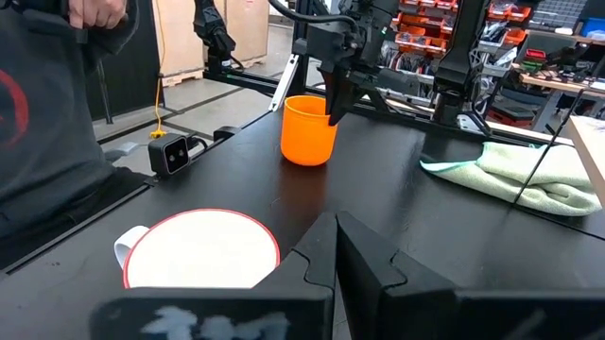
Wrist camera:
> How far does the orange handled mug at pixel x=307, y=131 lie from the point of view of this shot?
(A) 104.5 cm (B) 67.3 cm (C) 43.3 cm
(C)
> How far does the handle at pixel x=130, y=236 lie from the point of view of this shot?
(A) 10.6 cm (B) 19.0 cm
(B)
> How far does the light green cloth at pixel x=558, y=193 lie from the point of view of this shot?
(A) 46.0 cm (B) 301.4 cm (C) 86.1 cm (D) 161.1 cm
(A)
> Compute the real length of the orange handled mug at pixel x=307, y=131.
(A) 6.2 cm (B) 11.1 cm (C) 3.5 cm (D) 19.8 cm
(B)
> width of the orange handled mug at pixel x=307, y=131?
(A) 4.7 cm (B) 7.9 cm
(B)
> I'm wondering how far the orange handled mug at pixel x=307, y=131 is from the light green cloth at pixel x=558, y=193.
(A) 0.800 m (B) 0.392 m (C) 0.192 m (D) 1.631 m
(B)
